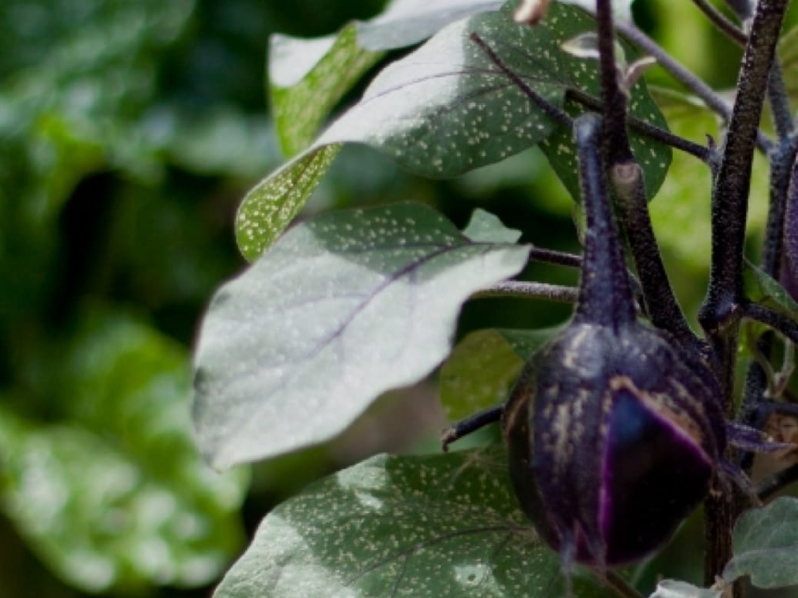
Input: What's the depth of the green leaf seen at (332, 327) in this frame?
Output: 16.1 inches
Input: Please report the distance between the lens and the spiny stem seen at (599, 238).
Output: 16.2 inches
Input: Relative to the small eggplant seen at (609, 412), how far back does pixel (482, 488) sit?
Output: 4.1 inches
Input: How far are the green leaf seen at (332, 327) and the small eggplant seen at (609, 412) from each other?
Output: 2.3 inches
Input: please estimate depth for pixel (398, 327)
Output: 15.9 inches
Input: How far does the camera sit from pixel (386, 507)?
Output: 19.4 inches
Input: Could you work out the distance between the spiny stem seen at (599, 238) and pixel (398, 327)?
Output: 1.8 inches
Input: Pixel (380, 511) and pixel (386, 507): distance?
Output: 0.1 inches
